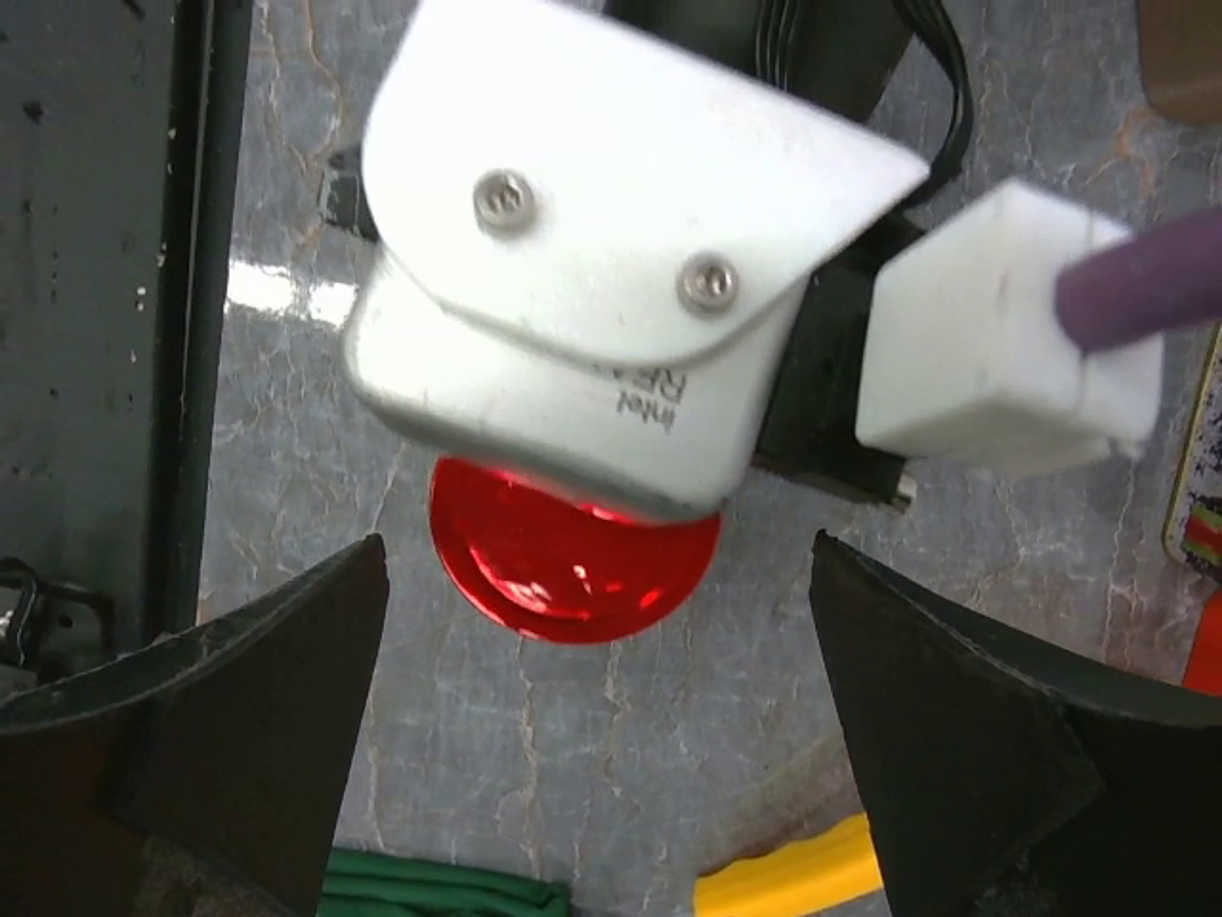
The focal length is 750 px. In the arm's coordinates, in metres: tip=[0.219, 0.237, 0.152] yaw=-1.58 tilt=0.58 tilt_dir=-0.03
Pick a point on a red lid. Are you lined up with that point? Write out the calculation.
Red lid: pixel (558, 572)
Spot straight below the gripper: (597, 544)
Offset right in the picture ≈ -0.008 m
Offset up in the picture ≈ -0.006 m
Picture right, in the arm's axes = (cos(yaw), sin(yaw)) = (cos(-1.58), sin(-1.58)) = (-0.009, -1.000)
Picture up, in the arm's axes = (-sin(yaw), cos(yaw)) = (1.000, -0.009)
Move = offset right · picture right + offset up · picture up = -0.008 · (-0.009, -1.000) + (-0.006) · (1.000, -0.009) = (-0.006, 0.008) m
Target = tip + move = (0.219, 0.237) + (-0.006, 0.008) = (0.213, 0.245) m
Length of the move = √((-0.006)² + 0.008²) = 0.010 m
Lined up (within 0.02 m)? 0.010 < 0.02, so yes
